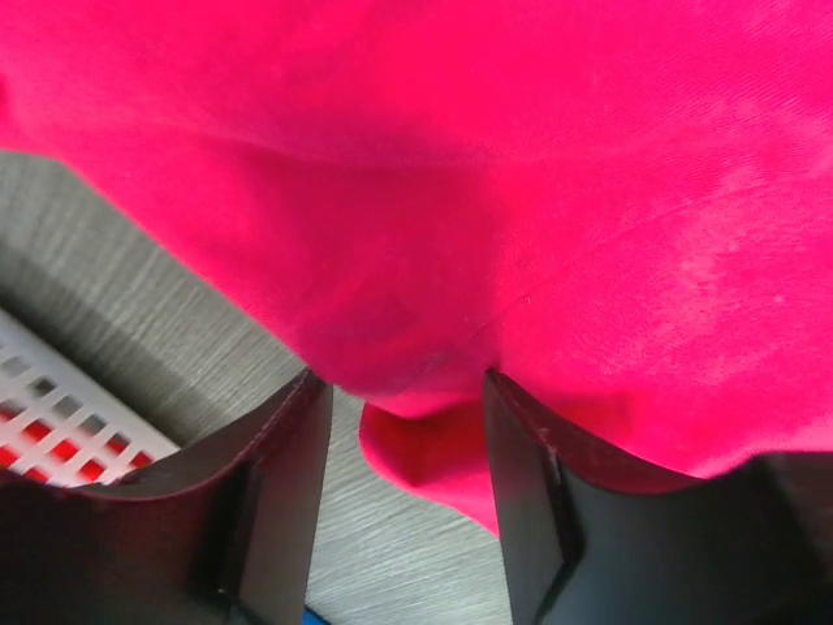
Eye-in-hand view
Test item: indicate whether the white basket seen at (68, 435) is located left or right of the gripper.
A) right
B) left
B

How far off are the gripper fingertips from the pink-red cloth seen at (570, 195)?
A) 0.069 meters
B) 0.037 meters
A

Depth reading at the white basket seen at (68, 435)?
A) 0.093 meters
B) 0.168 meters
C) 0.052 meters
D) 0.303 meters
B

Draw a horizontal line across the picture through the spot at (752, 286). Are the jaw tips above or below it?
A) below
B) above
A

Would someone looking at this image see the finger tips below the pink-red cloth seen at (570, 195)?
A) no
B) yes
B

